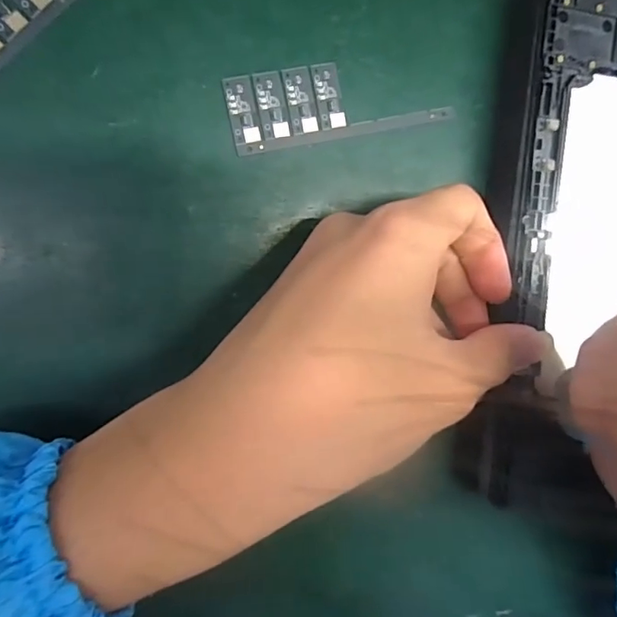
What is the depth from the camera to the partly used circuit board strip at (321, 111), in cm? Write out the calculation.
Opposite edges: (234, 145), (452, 108)
Physical size across the view ≈ 9.2 cm
Apparent size = √((452 − 234)² + (145 − 108)²) = 221 px
Focal length ≈ 500 px
Distance = focal length × physical size / apparent size = 500 × 9.2 / 221 = 20.8 cm
